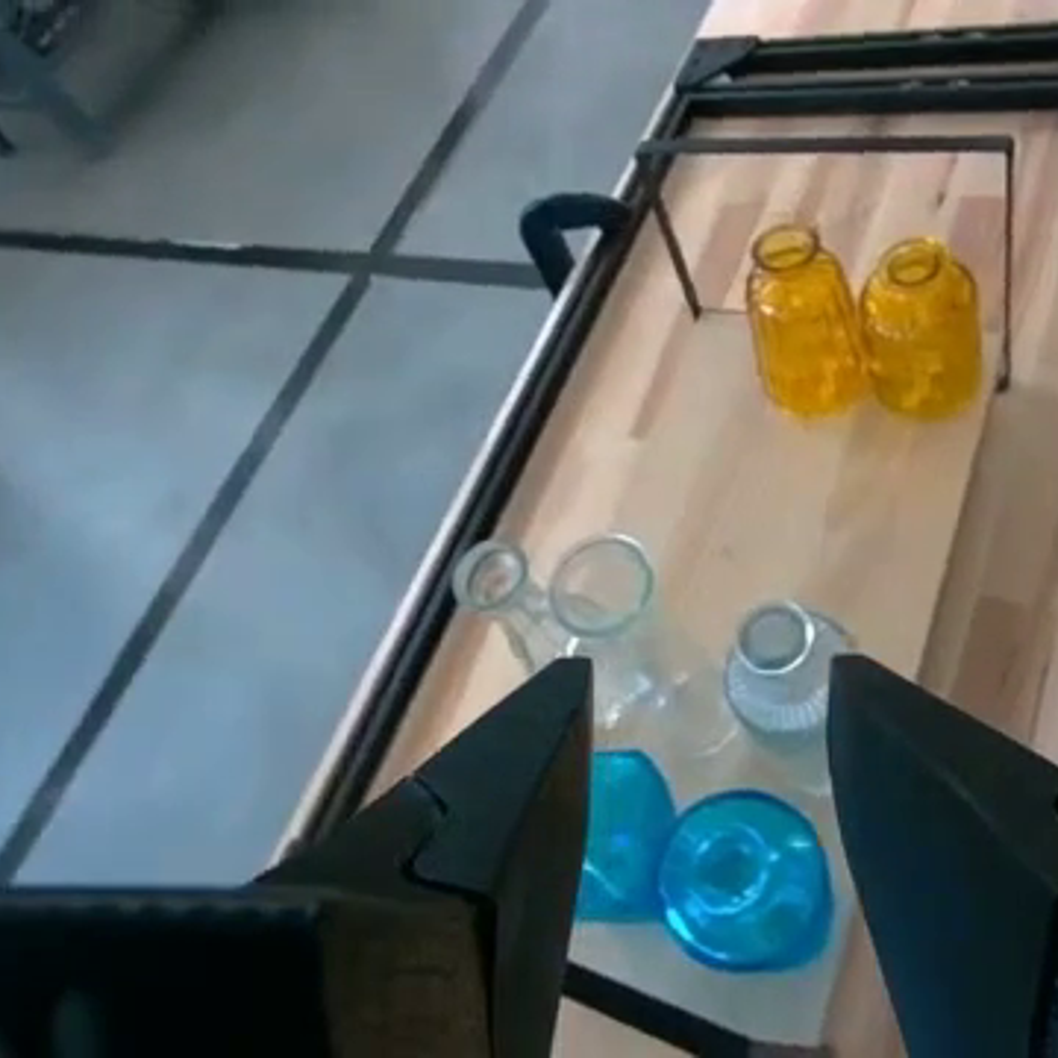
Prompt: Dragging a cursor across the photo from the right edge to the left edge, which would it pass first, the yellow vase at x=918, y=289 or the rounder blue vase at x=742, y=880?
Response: the yellow vase

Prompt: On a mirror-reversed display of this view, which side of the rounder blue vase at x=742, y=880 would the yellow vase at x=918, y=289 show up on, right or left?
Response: left

